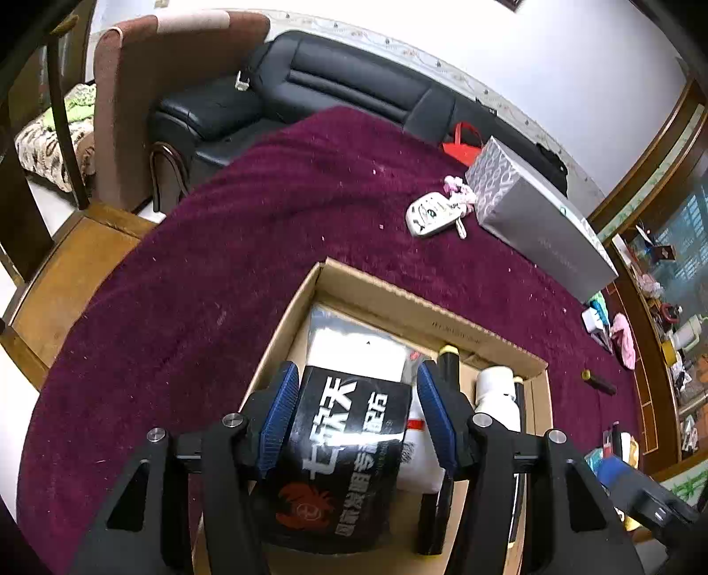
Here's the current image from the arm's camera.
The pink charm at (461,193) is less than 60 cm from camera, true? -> yes
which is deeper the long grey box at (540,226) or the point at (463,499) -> the long grey box at (540,226)
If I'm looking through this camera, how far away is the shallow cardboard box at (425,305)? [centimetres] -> 15.6 cm
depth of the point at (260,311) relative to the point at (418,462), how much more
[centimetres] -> 4.6 cm
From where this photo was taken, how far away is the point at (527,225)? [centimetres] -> 30.4 cm
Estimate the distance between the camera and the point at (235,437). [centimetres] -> 6.7 cm
